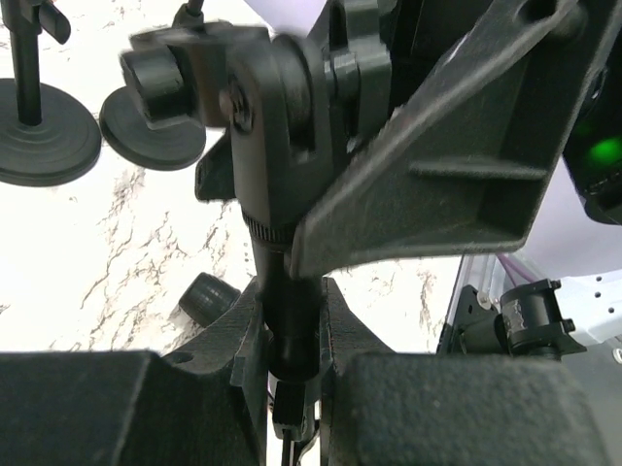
The distance from the camera to the surface at 424,167 is 3.7 in.
The distance from the camera to the surface at 350,279 is 18.6 in.
The distance from the camera to the surface at 475,62 is 3.5 in.
The distance from the camera to the surface at 364,72 is 3.1 in.
The distance from the camera to the surface at 138,237 is 14.1 in.
